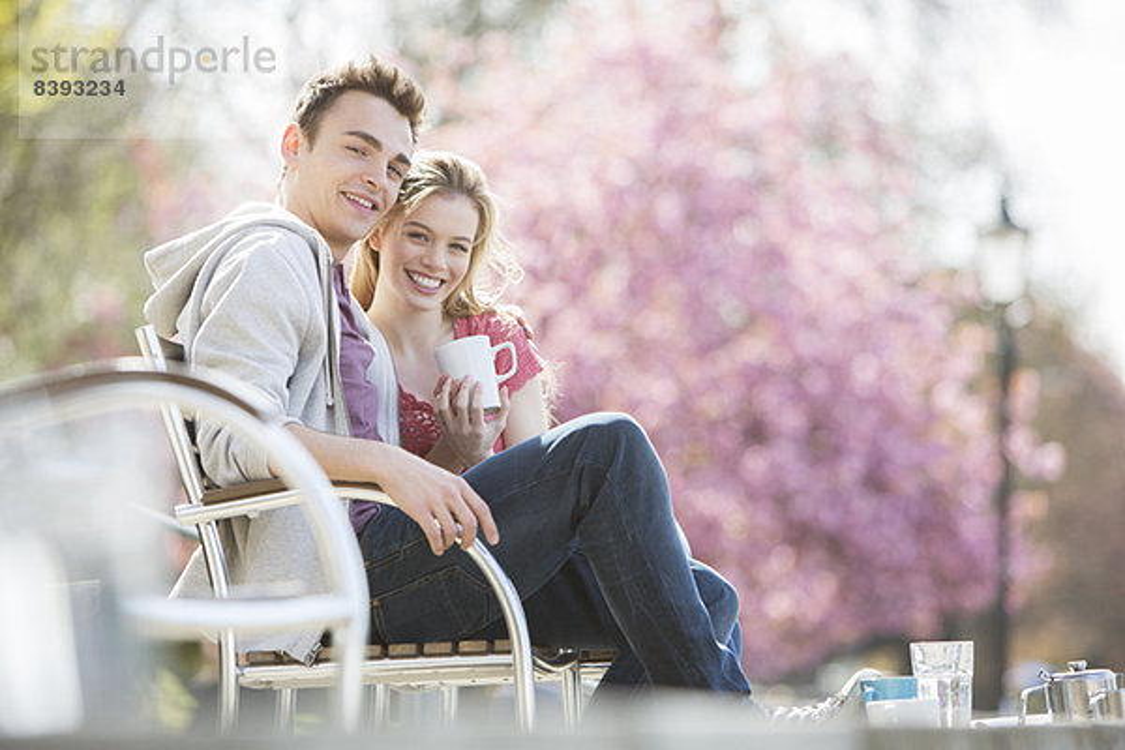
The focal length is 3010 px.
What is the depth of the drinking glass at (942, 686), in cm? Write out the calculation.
Edges: (945, 640), (946, 726)
Actual span: about 13.2 cm
Apparent span = sqrt((946 - 945)^2 + (726 - 640)^2) = 86 px
Depth = focal length * actual span / apparent span = 3010 * 13.2 / 86 = 462.0 cm
